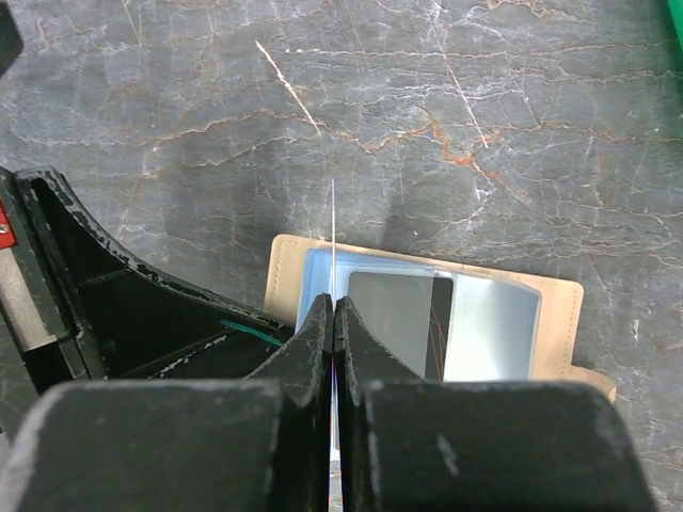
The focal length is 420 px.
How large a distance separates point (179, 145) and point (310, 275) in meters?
0.112

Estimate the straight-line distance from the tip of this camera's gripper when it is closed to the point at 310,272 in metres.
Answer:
0.084

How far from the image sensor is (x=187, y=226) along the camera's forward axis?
24.7 cm

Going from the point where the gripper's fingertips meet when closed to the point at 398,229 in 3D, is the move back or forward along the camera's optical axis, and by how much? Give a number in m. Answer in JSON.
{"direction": "forward", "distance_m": 0.075}

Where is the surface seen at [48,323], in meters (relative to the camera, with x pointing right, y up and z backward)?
(-0.085, -0.019, -0.121)

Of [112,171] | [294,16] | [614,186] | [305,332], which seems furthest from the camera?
[112,171]

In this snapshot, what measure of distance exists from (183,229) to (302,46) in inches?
4.98

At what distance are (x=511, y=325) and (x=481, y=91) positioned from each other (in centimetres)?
12.3

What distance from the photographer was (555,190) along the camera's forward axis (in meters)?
0.210

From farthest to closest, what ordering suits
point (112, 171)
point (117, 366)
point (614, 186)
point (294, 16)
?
point (112, 171) > point (294, 16) > point (614, 186) > point (117, 366)

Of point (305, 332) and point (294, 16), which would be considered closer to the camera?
point (305, 332)

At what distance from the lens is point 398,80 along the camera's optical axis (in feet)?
0.739

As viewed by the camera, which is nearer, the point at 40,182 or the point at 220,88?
the point at 40,182

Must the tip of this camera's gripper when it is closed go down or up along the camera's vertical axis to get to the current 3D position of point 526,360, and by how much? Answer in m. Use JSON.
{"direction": "down", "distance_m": 0.035}

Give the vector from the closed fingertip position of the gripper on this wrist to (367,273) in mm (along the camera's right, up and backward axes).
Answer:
(17, 9, -78)

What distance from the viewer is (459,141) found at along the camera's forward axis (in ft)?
0.719

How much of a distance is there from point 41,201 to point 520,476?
0.464 feet

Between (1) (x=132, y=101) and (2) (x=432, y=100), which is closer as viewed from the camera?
(2) (x=432, y=100)

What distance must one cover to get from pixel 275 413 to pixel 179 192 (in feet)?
0.778

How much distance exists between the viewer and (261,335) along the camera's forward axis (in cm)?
18.1

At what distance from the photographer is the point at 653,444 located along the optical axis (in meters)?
0.201

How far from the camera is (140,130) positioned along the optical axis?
9.99 inches

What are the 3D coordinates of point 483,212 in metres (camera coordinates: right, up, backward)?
(0.075, 0.023, -0.217)

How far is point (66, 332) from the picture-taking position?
125mm

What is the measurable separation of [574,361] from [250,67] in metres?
0.237

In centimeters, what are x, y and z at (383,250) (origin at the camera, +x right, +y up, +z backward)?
(2.4, 0.4, -22.6)

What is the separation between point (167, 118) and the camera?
9.86 inches
